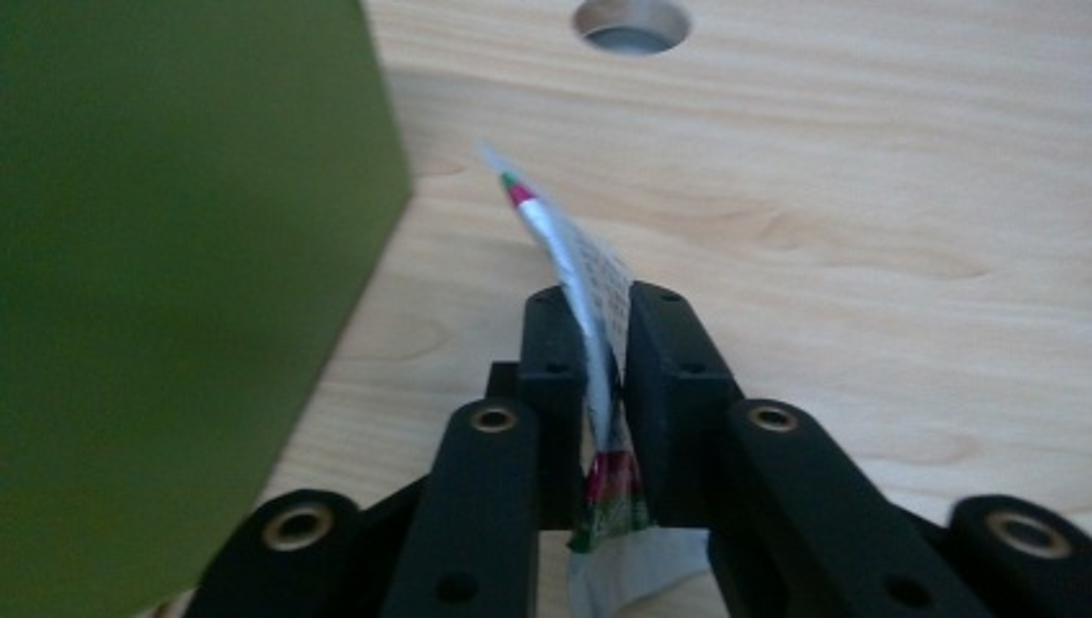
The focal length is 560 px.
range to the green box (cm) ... 9.4
